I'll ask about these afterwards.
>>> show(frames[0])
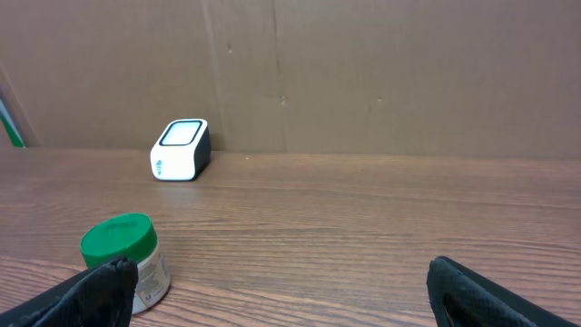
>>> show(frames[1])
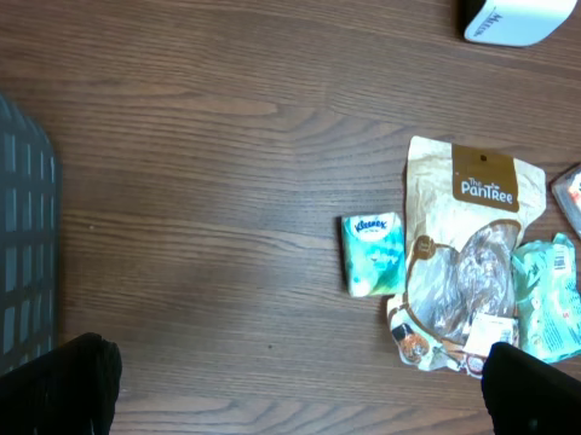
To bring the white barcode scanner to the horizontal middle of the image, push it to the left.
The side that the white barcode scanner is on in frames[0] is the left.
